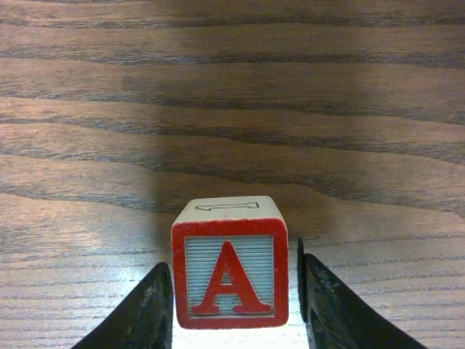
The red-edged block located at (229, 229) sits 26mm from the gripper's fingertips.
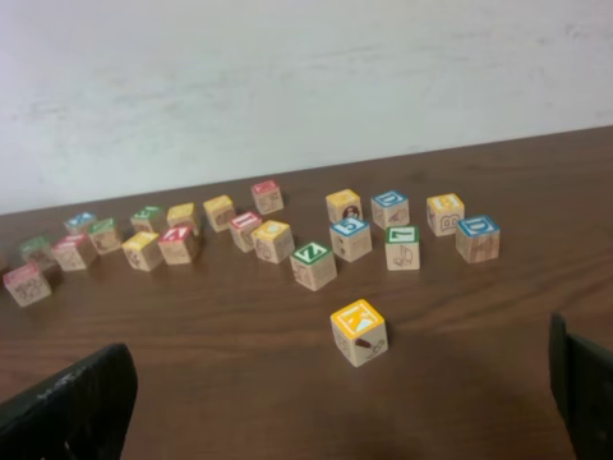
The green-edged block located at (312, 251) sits 289mm from the gripper's fingertips.
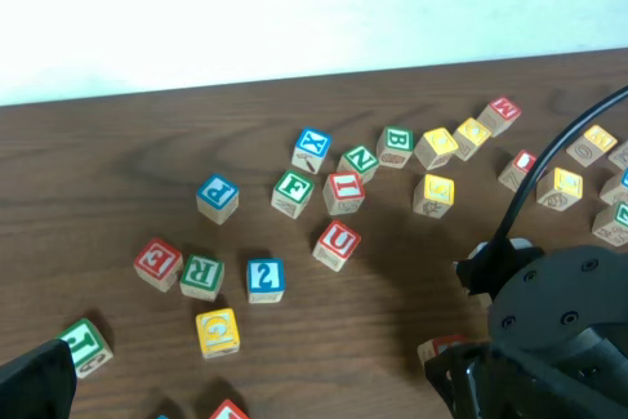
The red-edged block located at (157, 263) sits 272mm from the gripper's fingertips.
